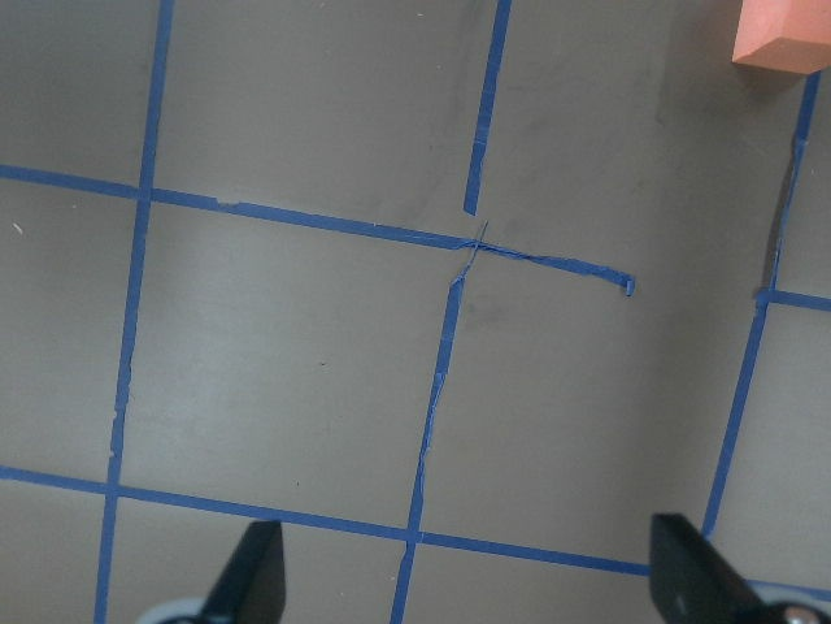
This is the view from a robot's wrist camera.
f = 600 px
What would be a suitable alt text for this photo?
A gripper's view of a grey surface marked with a grid of blue tape, with a block partly visible in a corner.
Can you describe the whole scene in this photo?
The camera looks down on a plain grey surface divided into a grid by strips of blue tape, some of which are torn or crumpled. Part of an orange-pink block sits in the top right corner. Two dark, blurry gripper fingers show at the bottom edge.
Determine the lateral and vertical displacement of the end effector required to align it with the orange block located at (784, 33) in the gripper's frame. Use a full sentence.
The in-plane displacement between the gripper axis and the orange block located at (784, 33) amounts to 0.221 m to the right and 0.213 m up.
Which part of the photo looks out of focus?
The gripper fingers at the bottom
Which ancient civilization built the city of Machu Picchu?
Machu Picchu was built by the Inca in the fifteenth century.
